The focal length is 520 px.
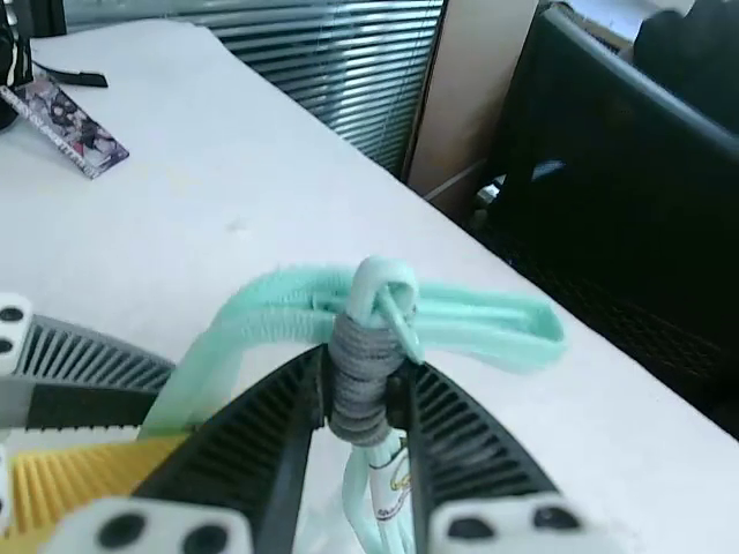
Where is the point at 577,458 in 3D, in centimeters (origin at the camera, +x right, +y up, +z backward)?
(15.0, -13.8, -39.7)

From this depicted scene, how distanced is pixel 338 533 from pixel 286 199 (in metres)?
0.306

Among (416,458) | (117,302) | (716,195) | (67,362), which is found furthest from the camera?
(716,195)

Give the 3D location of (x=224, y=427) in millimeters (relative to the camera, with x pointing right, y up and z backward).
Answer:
(-30, -29, -100)

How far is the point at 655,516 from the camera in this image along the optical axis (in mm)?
382

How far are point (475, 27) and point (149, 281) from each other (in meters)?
1.182

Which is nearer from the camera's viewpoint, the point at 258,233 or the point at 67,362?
the point at 67,362

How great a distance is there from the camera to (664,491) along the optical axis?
400 millimetres

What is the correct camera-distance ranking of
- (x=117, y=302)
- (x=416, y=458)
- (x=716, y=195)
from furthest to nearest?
(x=716, y=195) → (x=117, y=302) → (x=416, y=458)

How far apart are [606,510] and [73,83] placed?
2.021ft

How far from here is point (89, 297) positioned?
0.374 meters

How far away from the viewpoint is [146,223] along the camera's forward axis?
0.435 meters

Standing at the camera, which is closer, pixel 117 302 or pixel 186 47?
pixel 117 302

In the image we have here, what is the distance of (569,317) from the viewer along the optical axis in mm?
497

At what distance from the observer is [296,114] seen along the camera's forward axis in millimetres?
607

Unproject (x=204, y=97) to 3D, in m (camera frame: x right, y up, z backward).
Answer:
(-0.195, 0.200, -0.580)

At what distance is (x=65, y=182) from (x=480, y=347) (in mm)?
431

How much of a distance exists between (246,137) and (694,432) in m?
0.508

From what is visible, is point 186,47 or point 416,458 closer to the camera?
point 416,458

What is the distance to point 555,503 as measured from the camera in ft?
0.267

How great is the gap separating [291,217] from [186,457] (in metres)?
0.410

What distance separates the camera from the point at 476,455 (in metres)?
0.093

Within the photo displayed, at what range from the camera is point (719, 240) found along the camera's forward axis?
1.891ft
